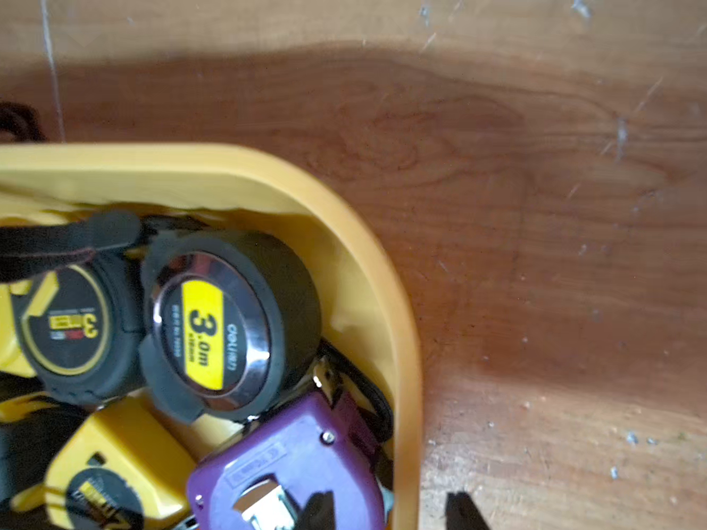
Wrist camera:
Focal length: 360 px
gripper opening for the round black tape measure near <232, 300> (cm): 5.6
